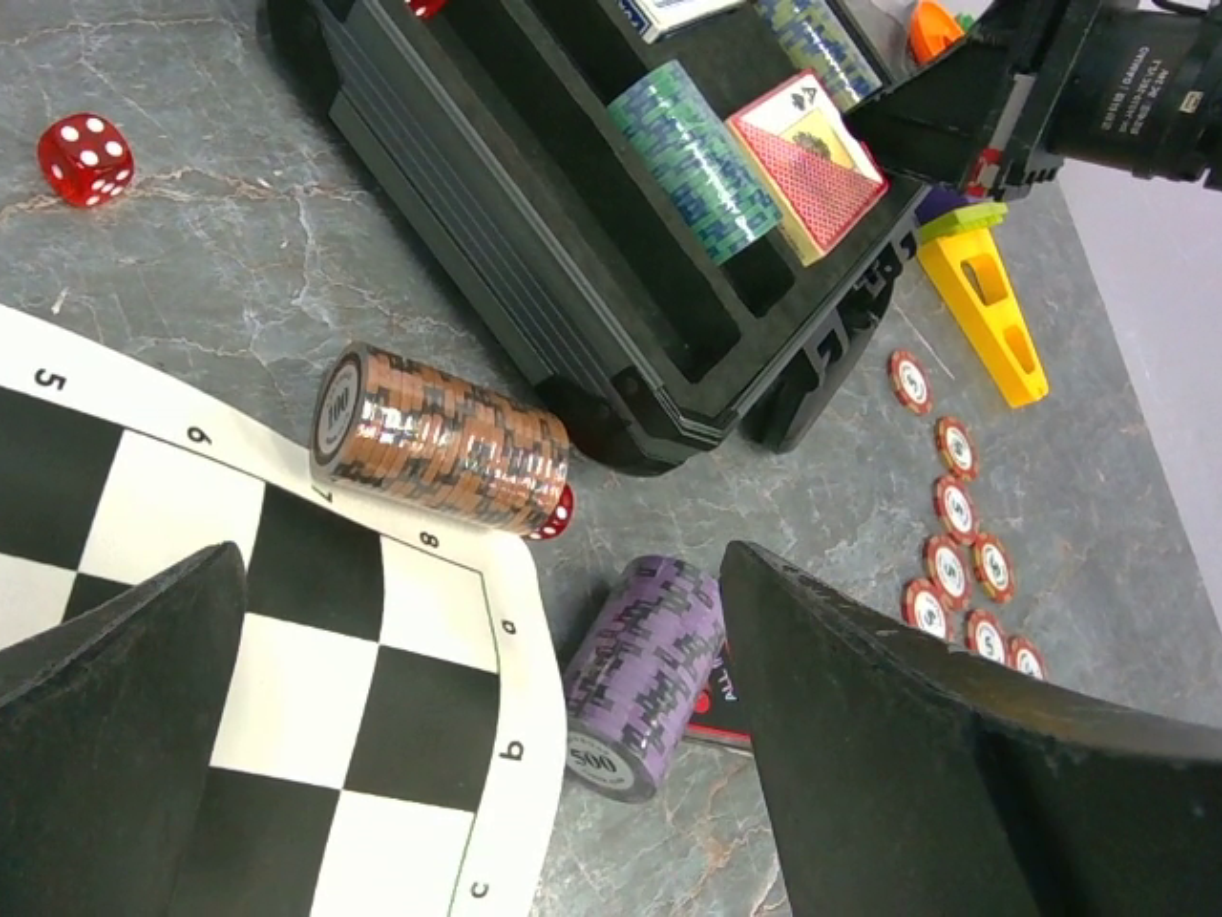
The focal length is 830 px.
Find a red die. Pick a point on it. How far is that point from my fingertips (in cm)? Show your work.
Where the fingertips would meet: at (480, 565), depth ≈ 14.9 cm
Red die: at (88, 167), depth ≈ 21.1 cm
Forward = object depth - fingertip depth = 21.1 - 14.9 = 6.2 cm
Right of the fingertips ≈ -10.2 cm
Down from the fingertips ≈ -9.5 cm
Straight-line distance = √(forward² + right² + down²) = √(6.2² + (-10.2)² + (-9.5)²) = 15.3 cm
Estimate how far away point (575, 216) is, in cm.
28.8
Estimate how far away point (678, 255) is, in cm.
28.0
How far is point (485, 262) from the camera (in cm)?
25.8
